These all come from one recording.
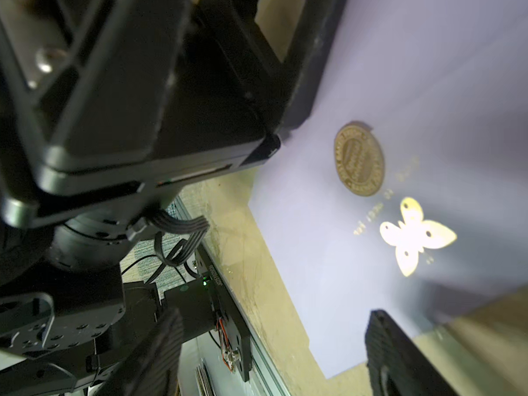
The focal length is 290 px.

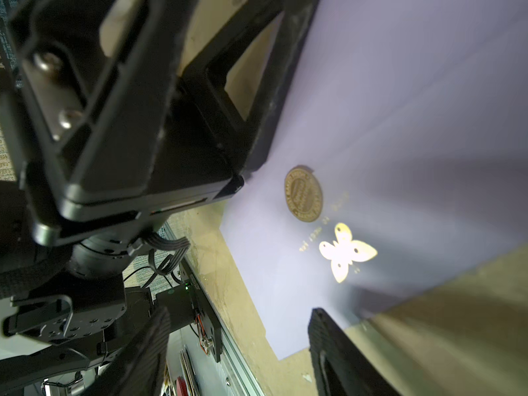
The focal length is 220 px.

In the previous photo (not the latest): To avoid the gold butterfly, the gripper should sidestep left.
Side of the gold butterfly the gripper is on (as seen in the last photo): left
